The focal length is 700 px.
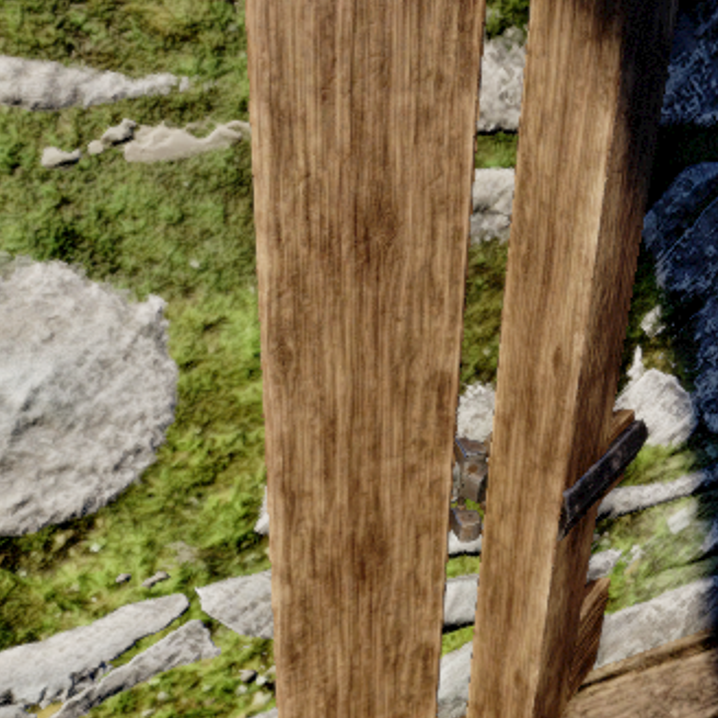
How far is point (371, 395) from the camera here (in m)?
1.51

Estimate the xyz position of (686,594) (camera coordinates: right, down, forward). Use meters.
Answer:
(1.04, 0.73, 2.18)

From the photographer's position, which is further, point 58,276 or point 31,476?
point 31,476

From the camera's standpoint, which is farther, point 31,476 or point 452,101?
point 31,476

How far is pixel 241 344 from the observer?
1.40m

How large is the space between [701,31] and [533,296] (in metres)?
0.67

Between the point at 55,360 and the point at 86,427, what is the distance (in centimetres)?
15

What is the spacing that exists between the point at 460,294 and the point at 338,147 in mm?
407

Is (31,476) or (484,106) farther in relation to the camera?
(31,476)

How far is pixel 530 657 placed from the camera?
177 centimetres

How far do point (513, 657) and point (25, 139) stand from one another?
5.12 feet

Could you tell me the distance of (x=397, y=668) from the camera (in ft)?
6.32

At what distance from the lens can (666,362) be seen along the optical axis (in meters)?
1.71

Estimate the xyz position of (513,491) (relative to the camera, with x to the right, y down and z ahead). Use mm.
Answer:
(363, 295, 1618)

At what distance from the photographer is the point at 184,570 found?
5.30 feet

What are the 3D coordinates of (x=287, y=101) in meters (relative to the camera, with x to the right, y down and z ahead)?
(-0.12, -0.44, 1.19)

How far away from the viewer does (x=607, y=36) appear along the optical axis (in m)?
1.08

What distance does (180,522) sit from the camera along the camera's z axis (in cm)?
155

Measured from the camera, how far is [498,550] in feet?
5.66

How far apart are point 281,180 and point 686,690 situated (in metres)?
1.94

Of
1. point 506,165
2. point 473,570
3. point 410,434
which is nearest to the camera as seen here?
point 506,165

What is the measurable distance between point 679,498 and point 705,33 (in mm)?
1282

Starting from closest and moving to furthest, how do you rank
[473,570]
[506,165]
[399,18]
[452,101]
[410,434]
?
1. [399,18]
2. [452,101]
3. [506,165]
4. [410,434]
5. [473,570]
